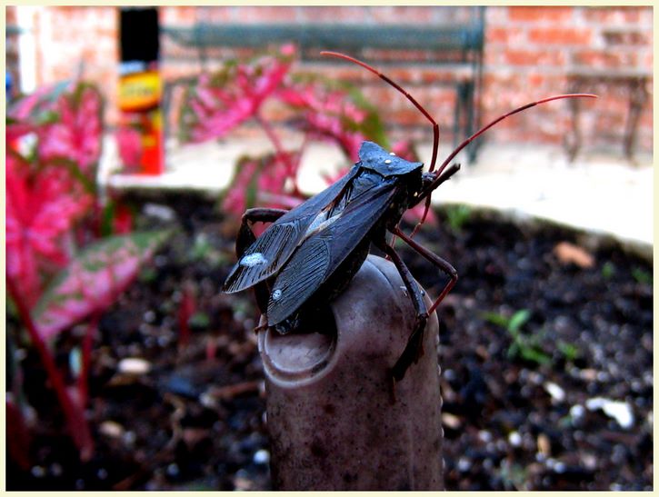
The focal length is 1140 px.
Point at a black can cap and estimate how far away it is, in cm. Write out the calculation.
Location: (139, 34)
Edges: (137, 7), (140, 60)
Span in the image = sqrt((140 - 137)^2 + (60 - 7)^2) = 53 px
Physical span ≈ 9.3 cm
Distance = focal length * physical span / span in the image = 1140 * 9.3 / 53 = 200.0 cm
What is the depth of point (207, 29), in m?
3.14
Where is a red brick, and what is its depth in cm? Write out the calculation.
Location: (539, 14)
Edges: (508, 14), (571, 14)
Span in the image = 571 - 508 = 63 px
Physical span ≈ 16.5 cm
Distance = focal length * physical span / span in the image = 1140 * 16.5 / 63 = 298.6 cm
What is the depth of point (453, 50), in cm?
295.3
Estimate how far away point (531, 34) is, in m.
3.02
